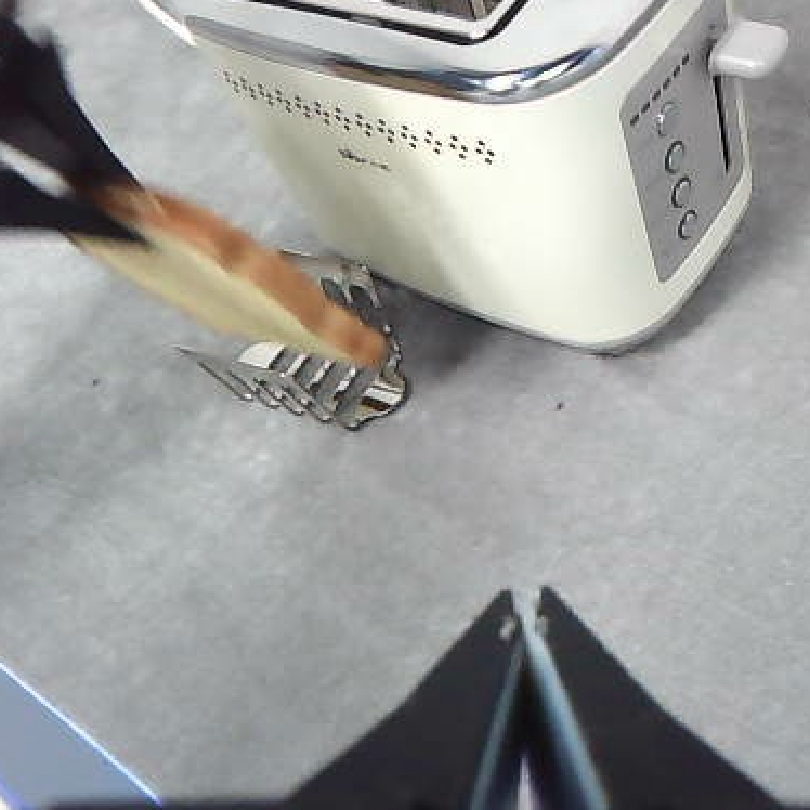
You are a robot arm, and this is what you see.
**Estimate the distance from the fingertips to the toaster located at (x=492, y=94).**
0.29m.

